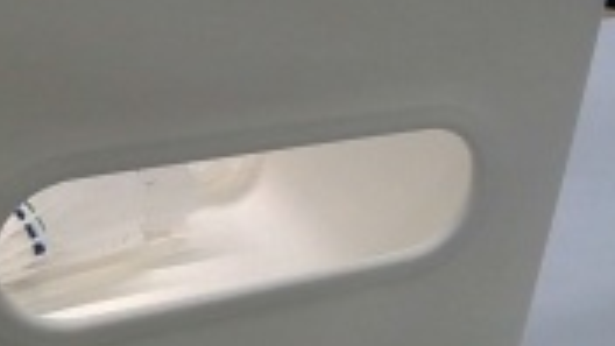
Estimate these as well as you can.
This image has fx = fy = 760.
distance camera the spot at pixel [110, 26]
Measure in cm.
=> 9.8
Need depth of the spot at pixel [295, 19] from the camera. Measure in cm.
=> 11.1
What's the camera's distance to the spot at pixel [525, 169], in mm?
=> 154
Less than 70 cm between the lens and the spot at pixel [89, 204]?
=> Yes
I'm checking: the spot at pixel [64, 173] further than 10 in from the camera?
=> No
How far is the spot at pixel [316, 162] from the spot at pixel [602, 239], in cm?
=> 13.0
